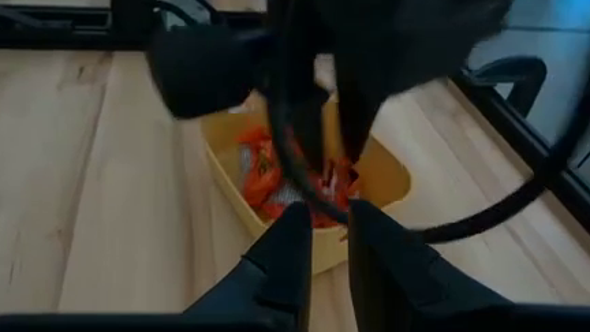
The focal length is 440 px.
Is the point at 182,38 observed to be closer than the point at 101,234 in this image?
Yes

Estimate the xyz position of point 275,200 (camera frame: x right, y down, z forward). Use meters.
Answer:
(-0.014, 0.024, 0.318)

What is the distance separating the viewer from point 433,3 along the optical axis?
0.161 m

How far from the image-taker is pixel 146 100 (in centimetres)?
41.7

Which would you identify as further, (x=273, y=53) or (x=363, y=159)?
(x=363, y=159)

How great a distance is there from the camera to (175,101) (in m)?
0.186

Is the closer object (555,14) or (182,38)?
(182,38)

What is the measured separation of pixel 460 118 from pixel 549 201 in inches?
4.84

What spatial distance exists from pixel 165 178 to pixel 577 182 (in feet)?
1.112

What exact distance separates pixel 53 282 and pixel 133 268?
0.046 metres

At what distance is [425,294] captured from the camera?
64mm

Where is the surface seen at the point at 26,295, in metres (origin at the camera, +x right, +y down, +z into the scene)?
(-0.157, 0.076, 0.255)

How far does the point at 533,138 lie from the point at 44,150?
43.4 centimetres

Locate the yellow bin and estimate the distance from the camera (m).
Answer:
[384, 181], 0.312 m

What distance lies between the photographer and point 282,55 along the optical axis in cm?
20.5

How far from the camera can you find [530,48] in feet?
9.691

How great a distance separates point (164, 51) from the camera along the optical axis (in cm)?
19.1

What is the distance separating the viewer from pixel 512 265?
0.327 metres
